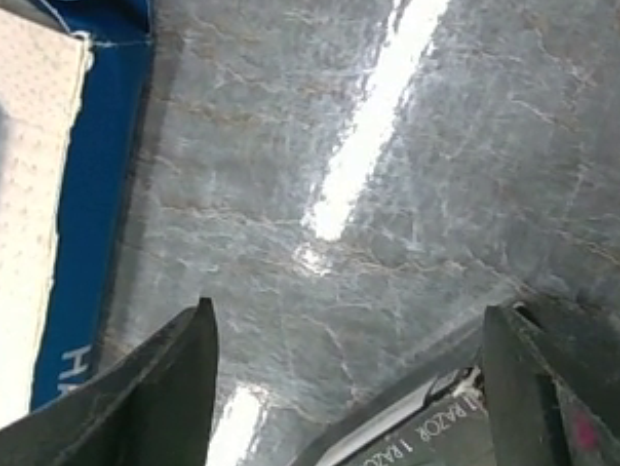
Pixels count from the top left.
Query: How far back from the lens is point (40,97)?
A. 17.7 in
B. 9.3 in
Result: B
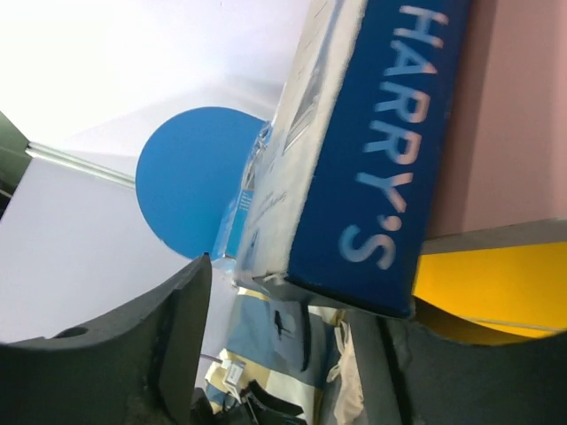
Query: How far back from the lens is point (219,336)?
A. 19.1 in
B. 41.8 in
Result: B
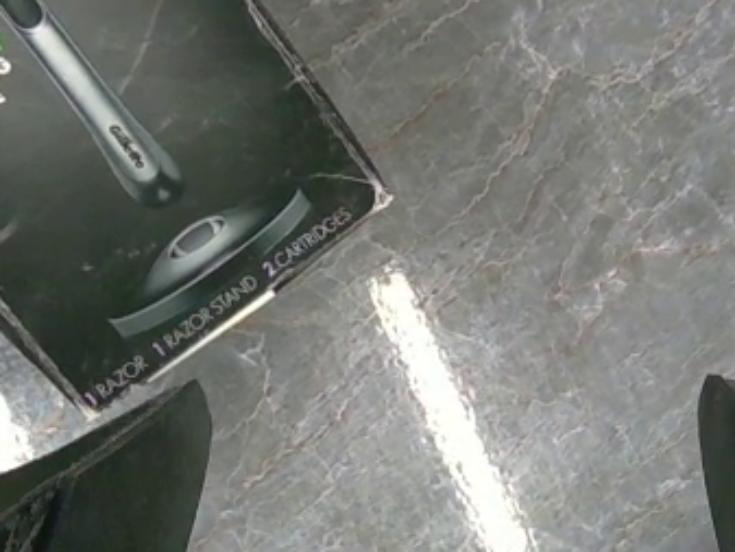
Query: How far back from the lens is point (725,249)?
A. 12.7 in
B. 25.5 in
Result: A
